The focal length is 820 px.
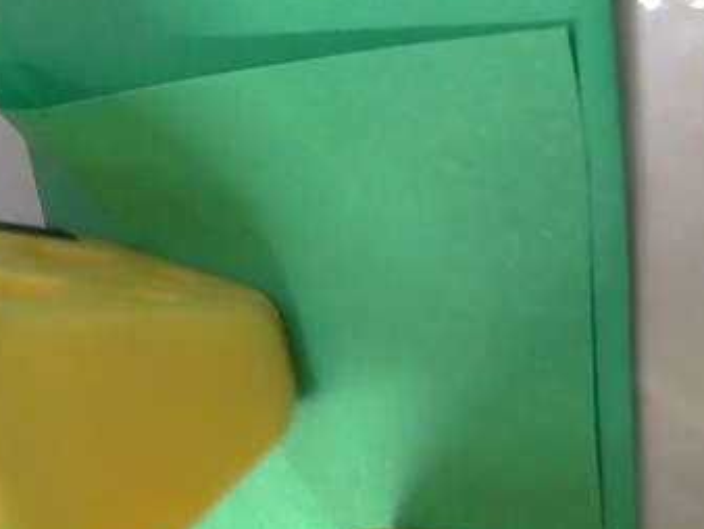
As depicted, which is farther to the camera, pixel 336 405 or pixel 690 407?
pixel 336 405

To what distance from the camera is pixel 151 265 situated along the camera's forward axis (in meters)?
0.099

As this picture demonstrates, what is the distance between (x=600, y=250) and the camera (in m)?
0.063

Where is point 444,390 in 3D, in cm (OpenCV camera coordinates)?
(0.9, 1.2, 7.8)

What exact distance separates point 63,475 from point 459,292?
37 mm

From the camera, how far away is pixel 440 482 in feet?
0.274

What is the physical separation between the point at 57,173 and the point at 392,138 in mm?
63

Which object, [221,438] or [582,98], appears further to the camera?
[221,438]

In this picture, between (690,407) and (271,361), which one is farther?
(271,361)

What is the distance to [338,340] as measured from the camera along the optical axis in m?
0.087

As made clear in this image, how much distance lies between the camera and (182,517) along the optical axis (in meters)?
0.080

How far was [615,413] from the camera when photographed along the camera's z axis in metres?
0.067

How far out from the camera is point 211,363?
84mm

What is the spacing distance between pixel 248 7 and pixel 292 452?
0.169ft

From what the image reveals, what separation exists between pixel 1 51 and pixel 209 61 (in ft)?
0.152

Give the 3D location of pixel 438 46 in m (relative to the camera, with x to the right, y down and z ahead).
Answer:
(0.007, -0.018, 0.067)

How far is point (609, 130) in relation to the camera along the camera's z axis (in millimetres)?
60

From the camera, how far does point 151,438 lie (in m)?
0.078

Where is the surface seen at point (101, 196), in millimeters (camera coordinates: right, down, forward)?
(-33, -9, 111)

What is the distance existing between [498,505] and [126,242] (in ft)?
0.197
